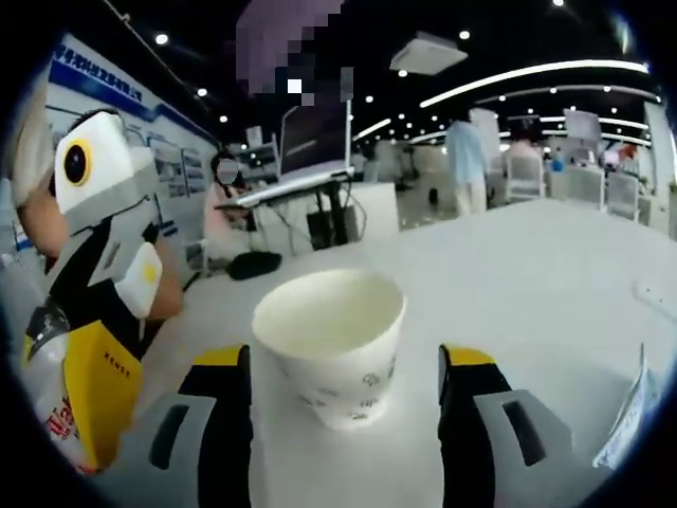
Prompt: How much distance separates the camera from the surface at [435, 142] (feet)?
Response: 13.7

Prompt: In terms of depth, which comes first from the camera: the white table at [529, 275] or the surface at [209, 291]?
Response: white table at [529, 275]

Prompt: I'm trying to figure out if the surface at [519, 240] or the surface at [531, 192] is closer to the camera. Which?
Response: surface at [519, 240]

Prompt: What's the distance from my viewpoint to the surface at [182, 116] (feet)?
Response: 7.5

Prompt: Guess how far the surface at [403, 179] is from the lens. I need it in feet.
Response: 14.7

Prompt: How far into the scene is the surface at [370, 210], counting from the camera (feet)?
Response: 6.0

